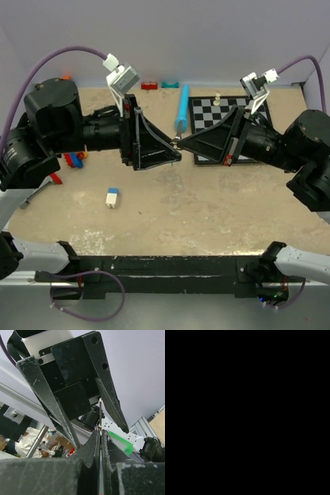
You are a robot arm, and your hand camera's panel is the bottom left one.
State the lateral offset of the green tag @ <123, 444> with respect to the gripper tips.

8.1 centimetres right

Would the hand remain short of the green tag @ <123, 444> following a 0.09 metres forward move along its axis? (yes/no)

Yes

